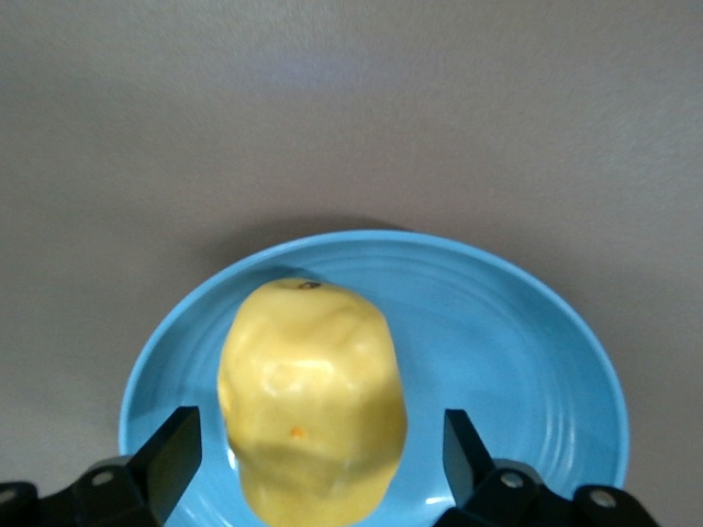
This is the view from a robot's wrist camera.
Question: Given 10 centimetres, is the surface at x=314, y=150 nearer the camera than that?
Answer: No.

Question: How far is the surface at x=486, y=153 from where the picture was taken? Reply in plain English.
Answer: It's roughly 15.4 centimetres from the lens.

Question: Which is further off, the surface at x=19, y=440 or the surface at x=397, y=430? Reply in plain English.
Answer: Probably the surface at x=19, y=440.

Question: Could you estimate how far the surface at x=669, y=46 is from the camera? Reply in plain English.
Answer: Roughly 14.3 centimetres.

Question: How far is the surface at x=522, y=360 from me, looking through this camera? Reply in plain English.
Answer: It's about 17.1 centimetres away.

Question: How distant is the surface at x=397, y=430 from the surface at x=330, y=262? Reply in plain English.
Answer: About 6.2 centimetres.

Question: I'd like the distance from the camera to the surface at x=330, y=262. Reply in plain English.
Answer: That's 15.7 centimetres.

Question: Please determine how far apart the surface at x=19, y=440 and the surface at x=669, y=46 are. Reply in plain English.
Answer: That's roughly 30.9 centimetres.

